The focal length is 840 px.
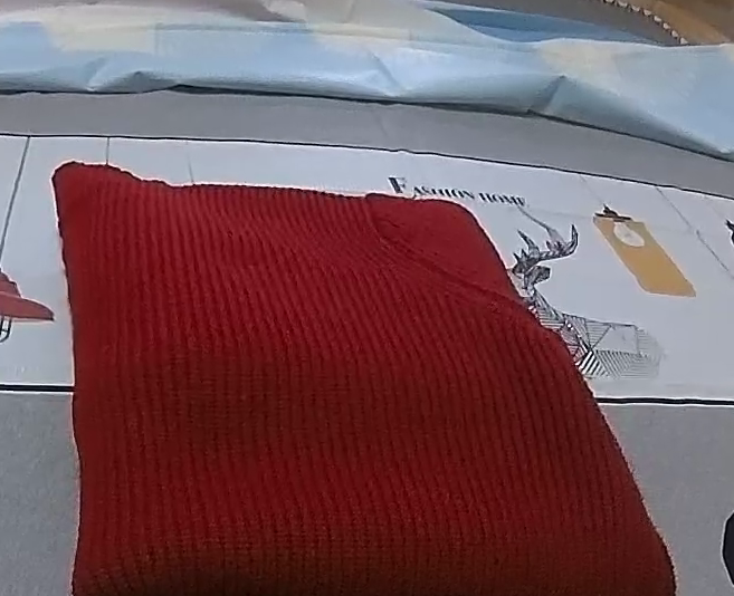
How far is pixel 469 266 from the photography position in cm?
45.9

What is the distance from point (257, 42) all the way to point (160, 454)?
65.6 cm

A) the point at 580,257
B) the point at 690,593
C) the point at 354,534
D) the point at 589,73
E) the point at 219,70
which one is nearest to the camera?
the point at 354,534

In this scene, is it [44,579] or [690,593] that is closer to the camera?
[44,579]

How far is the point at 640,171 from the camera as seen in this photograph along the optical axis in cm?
85.9

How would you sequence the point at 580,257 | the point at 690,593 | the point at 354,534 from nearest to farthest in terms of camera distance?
the point at 354,534, the point at 690,593, the point at 580,257

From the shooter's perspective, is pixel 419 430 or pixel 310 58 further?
pixel 310 58

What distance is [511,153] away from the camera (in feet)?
2.659

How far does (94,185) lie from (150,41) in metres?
0.415

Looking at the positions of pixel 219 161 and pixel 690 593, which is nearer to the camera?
pixel 690 593

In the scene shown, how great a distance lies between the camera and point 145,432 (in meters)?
0.319

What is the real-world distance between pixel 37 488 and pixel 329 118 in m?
0.509

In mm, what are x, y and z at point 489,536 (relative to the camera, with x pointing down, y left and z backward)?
(92, -51, -320)

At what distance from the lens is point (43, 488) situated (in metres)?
0.367

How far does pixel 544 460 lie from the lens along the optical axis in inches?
13.81

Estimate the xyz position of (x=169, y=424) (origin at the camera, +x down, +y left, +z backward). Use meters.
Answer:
(0.050, 0.078, -0.322)

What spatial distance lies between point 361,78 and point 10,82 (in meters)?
0.353

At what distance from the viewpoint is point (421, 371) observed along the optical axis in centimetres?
37.0

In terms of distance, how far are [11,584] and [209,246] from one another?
193 millimetres

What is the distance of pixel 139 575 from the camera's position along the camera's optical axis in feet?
0.917

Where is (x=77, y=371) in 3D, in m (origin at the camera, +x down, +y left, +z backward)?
(0.032, 0.130, -0.357)

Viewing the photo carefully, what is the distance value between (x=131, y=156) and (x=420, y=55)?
0.404m

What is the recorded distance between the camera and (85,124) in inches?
27.15
